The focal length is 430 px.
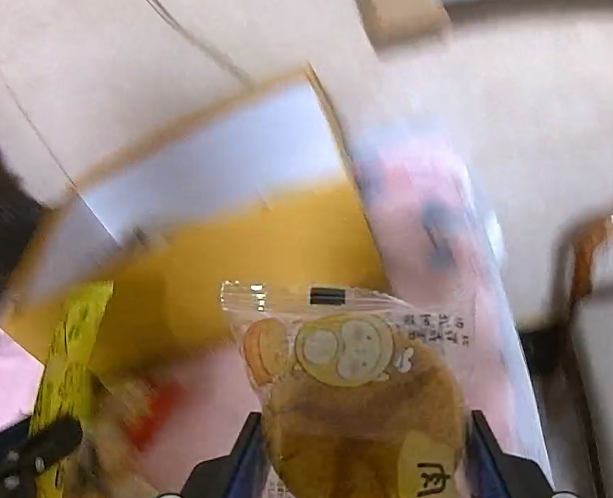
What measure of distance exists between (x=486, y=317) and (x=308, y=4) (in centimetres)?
37.4

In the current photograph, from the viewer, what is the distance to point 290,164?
49.4 centimetres

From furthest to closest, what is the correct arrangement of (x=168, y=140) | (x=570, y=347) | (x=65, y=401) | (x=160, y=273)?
(x=570, y=347)
(x=168, y=140)
(x=160, y=273)
(x=65, y=401)

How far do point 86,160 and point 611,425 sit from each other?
0.778 meters

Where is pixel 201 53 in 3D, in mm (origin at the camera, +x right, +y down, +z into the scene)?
(-130, -234, 470)

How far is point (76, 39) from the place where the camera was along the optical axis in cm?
44.7

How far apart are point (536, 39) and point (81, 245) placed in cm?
58.1

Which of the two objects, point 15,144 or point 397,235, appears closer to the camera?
point 397,235

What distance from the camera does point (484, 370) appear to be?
0.826ft

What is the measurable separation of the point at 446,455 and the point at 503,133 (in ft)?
1.690

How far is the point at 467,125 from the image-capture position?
0.511 meters

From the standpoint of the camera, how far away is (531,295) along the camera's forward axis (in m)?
0.720

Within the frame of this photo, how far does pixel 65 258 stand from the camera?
431 mm

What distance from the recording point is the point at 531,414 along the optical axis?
0.722 feet

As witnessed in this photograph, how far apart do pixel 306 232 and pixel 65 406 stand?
7.02 inches

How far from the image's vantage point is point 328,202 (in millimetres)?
266

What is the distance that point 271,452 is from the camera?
0.328 ft

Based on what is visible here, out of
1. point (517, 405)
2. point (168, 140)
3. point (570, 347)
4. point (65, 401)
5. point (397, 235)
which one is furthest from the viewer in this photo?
point (570, 347)

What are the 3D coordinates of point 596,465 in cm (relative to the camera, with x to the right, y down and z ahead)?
(33.9, 24.9, 37.8)

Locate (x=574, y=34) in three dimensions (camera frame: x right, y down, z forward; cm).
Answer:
(30.3, -27.4, 40.0)

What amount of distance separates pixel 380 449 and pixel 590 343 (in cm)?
51.3

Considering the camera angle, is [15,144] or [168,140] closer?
[168,140]
